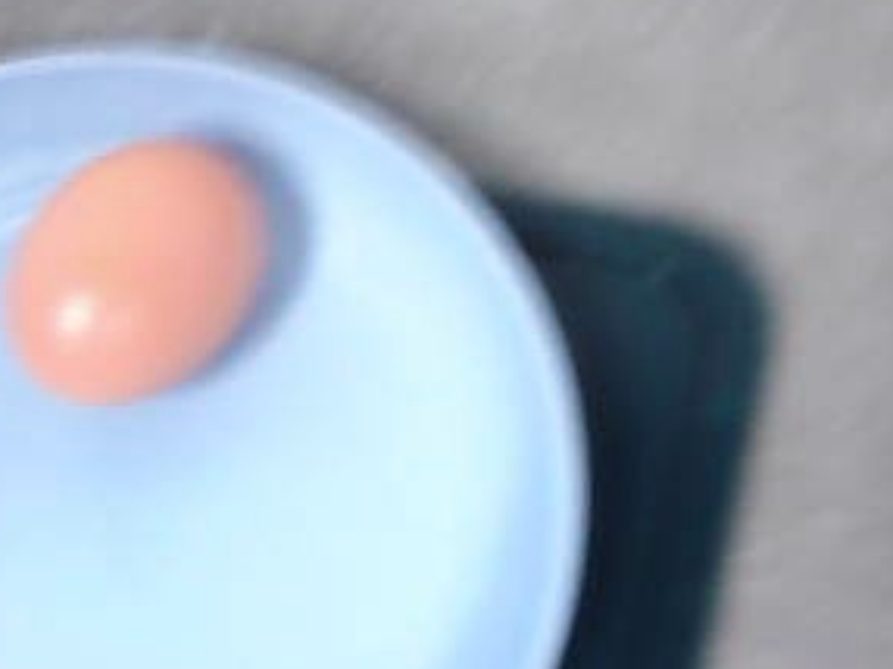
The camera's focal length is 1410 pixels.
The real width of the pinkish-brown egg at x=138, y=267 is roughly 6 centimetres.
